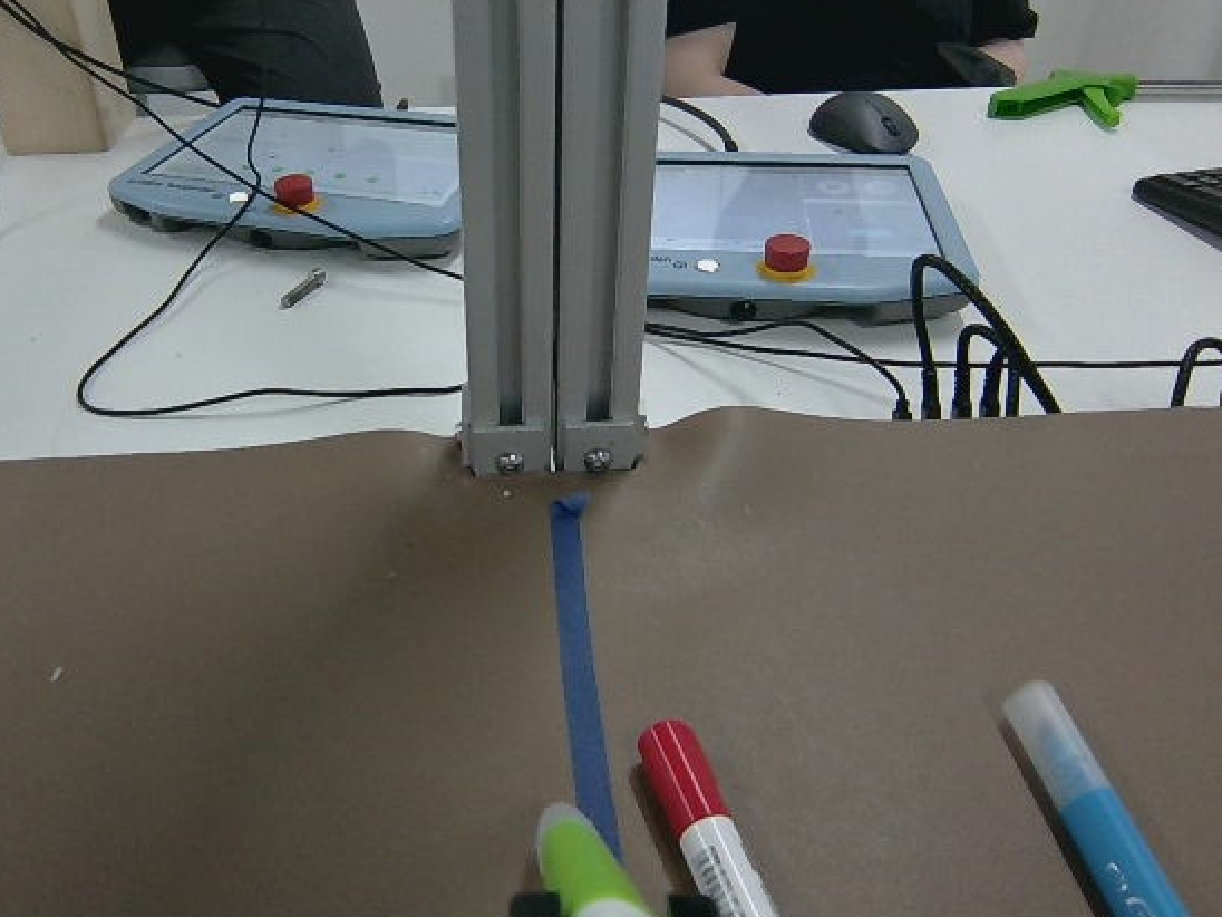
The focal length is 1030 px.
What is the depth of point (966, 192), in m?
0.854
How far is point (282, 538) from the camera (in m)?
0.368
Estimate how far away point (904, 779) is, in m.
0.285
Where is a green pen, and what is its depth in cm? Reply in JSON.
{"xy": [600, 900], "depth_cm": 17.6}
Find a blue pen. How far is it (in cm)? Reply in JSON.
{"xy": [1136, 889], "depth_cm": 24.7}
